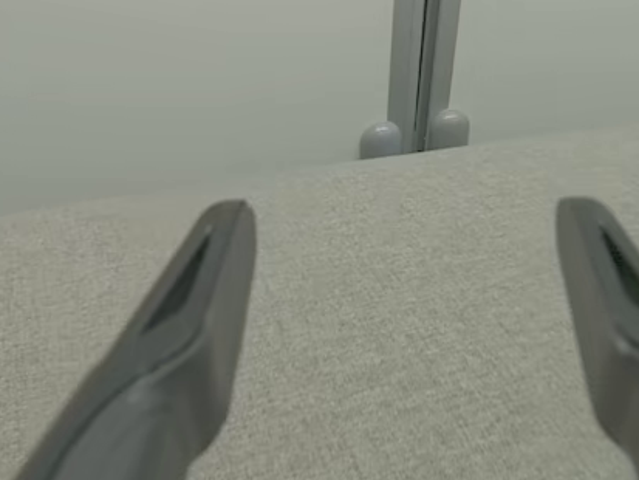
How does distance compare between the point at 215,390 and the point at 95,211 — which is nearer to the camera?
the point at 215,390

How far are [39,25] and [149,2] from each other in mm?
78

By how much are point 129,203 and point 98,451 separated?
286mm

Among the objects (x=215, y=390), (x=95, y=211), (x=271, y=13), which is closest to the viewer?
(x=215, y=390)

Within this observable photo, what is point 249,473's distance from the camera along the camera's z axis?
0.212 metres

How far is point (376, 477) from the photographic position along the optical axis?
0.682 feet

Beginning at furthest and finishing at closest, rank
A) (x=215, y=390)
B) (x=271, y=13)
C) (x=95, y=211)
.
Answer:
(x=271, y=13) → (x=95, y=211) → (x=215, y=390)

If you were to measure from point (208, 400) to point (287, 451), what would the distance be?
0.463 feet

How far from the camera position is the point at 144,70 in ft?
1.971

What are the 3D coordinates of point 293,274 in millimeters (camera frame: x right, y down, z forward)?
(-8, 12, 288)

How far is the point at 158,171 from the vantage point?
652 mm

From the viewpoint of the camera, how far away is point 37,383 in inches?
9.64

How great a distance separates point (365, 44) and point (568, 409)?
0.472 meters

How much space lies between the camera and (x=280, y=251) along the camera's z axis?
30.4 cm

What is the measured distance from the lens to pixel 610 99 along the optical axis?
75.1 centimetres

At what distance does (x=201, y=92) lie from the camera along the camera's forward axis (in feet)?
2.045

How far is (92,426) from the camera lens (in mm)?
72

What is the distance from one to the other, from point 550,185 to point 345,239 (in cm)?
10.6

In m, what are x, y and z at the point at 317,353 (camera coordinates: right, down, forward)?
(0.001, 0.036, 0.249)

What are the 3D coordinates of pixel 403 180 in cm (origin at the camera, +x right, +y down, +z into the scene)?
(4.1, -2.9, 35.5)

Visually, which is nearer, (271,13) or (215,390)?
(215,390)

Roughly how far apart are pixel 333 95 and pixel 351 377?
45.1 centimetres
